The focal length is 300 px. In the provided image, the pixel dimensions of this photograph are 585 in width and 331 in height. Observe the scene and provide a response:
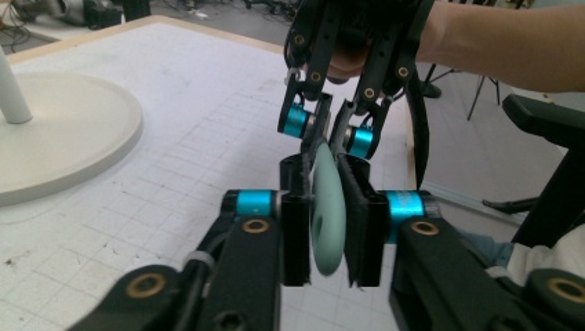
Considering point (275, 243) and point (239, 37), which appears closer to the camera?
point (275, 243)

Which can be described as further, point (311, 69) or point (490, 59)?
point (490, 59)

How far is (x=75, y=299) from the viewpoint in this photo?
0.179m

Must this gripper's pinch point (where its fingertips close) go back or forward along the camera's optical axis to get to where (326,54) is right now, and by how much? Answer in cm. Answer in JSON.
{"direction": "forward", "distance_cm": 4.4}

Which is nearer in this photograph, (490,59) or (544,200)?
(490,59)

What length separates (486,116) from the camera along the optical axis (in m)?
2.048

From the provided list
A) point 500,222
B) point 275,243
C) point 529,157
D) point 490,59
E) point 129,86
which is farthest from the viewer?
point 529,157

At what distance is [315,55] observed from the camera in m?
0.156

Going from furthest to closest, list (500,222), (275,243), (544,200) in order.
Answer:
(500,222), (544,200), (275,243)

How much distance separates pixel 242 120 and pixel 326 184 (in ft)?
0.956

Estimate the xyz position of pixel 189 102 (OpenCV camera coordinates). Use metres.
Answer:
(-0.129, -0.078, 0.373)

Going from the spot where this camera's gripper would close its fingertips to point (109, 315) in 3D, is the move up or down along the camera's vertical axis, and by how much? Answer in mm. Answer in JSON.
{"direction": "down", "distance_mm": 17}

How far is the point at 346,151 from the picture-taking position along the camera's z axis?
0.514ft

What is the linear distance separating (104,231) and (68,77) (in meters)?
0.236

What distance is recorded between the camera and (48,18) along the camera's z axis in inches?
76.56

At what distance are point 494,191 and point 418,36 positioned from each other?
1530mm

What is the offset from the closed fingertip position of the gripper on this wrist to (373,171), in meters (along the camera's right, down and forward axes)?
(0.078, -0.001, 0.214)

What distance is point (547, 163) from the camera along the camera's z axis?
1.683 meters

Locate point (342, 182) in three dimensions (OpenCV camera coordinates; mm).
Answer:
(15, 5, 92)

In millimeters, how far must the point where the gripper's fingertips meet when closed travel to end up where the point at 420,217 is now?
46

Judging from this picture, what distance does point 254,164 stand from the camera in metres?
0.303

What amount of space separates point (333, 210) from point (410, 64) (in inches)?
4.65

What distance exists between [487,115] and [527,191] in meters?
0.830

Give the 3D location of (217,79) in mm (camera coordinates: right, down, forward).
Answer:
(-110, -126, 438)

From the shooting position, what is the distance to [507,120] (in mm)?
2067

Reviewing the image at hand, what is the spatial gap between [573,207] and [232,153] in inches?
18.47

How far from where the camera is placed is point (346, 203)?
8.6cm
